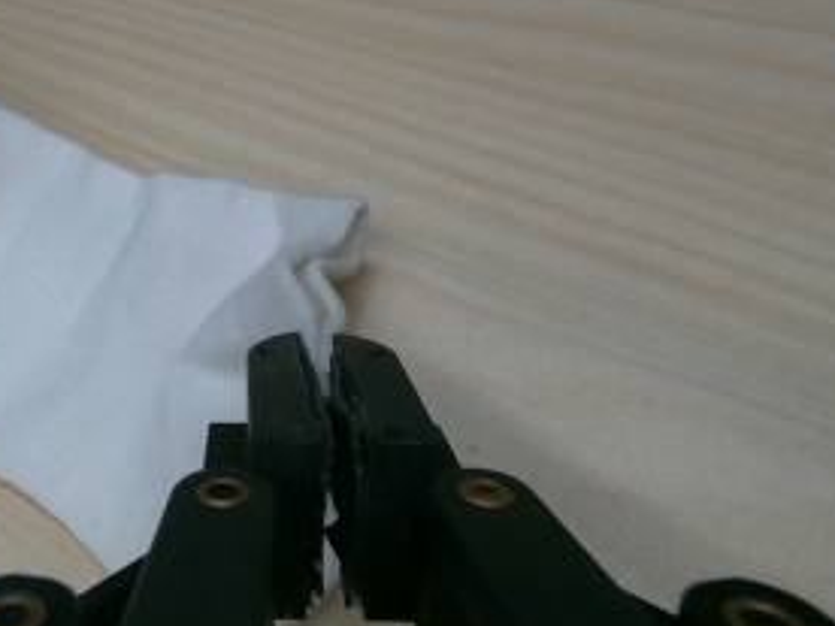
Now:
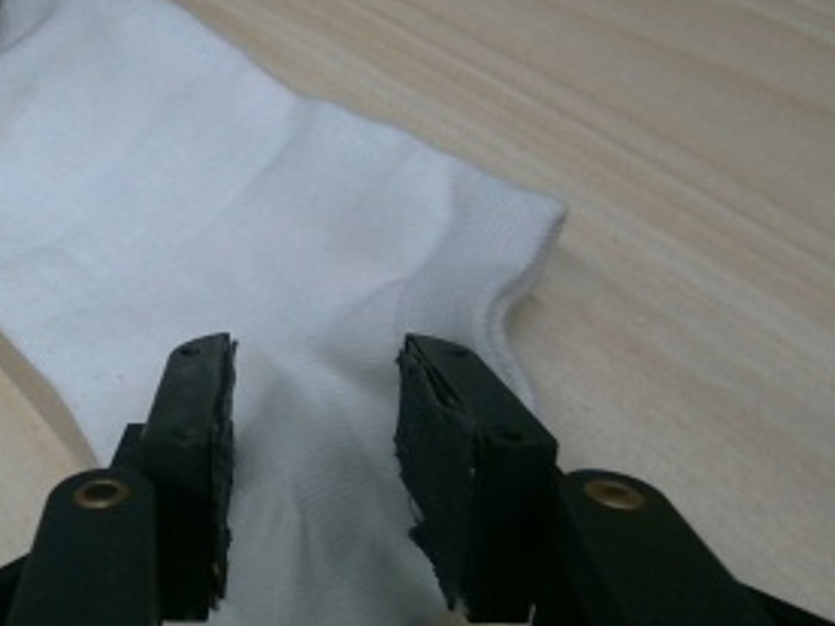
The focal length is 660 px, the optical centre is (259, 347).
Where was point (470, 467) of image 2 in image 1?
on the gripper
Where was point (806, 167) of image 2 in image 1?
hidden
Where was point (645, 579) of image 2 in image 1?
on the gripper
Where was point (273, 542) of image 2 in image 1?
out of view
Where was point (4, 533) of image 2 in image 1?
out of view
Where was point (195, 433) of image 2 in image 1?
on the gripper
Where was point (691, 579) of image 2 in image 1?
on the gripper
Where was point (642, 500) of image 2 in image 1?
on the gripper
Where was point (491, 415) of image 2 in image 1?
on the gripper
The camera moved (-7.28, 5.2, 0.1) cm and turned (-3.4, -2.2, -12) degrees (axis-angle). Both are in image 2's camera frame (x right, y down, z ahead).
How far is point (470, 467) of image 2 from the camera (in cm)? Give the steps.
Same point in image 1: it moves with the camera, so can't triangulate
Estimated depth ≈ 7.0 cm
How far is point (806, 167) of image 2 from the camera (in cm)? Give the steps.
Same point in image 1: hidden, so can't triangulate
Estimated depth ≈ 12.6 cm
